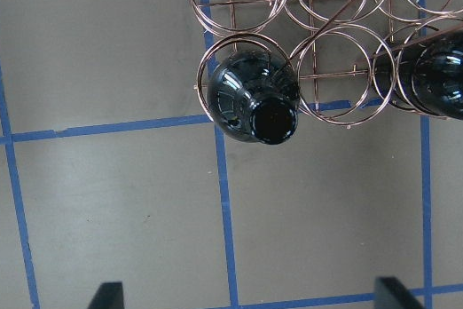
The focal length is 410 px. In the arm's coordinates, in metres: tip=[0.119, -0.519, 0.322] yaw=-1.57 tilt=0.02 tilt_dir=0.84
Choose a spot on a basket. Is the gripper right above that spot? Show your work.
Basket: pixel (329, 92)
Going straight down, the gripper lands at: (230, 164)
Error right in the picture ≈ 0.113 m
Error up in the picture ≈ 0.081 m
Picture right, in the arm's axes = (cos(yaw), sin(yaw)) = (cos(-1.57), sin(-1.57)) = (0.001, -1.000)
Picture up, in the arm's axes = (-sin(yaw), cos(yaw)) = (1.000, 0.001)
Move = error right · picture right + error up · picture up = 0.113 · (0.001, -1.000) + 0.081 · (1.000, 0.001) = (0.081, -0.113) m
New position = tip + move = (0.119, -0.519) + (0.081, -0.113) = (0.200, -0.632) m
Distance to move = √(0.081² + (-0.113)²) = 0.139 m
Lined up (within 0.02 m)? 0.139 ≥ 0.02, so no
